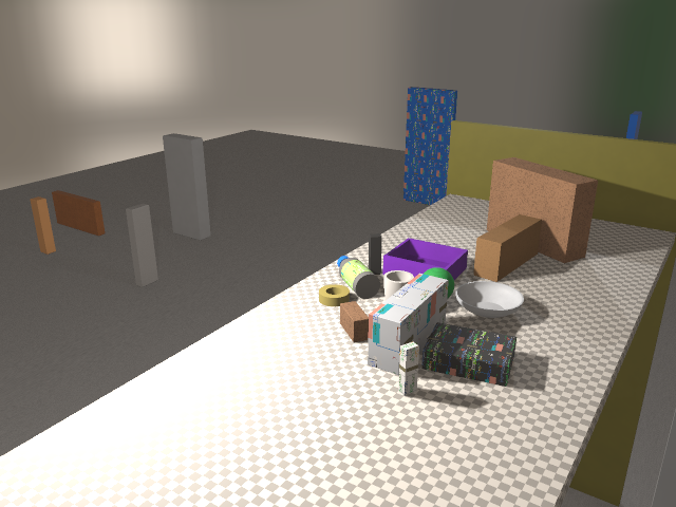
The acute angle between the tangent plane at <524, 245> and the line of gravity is 0 deg.
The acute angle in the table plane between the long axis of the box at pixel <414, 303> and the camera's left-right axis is 58 deg.
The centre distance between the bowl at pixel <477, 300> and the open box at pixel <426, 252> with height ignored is 0.203m.
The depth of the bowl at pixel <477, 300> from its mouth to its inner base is 0.030m.
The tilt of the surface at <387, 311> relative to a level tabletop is 0 deg.
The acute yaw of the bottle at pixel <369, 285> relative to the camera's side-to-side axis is 69 deg.
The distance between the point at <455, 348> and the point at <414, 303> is 0.094m.
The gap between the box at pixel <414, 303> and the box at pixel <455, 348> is 0.006m.
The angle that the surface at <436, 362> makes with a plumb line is 0 deg.
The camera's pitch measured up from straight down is 68 deg.
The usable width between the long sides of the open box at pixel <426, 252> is 0.110m.
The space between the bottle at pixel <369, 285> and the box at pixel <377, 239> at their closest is 0.025m.
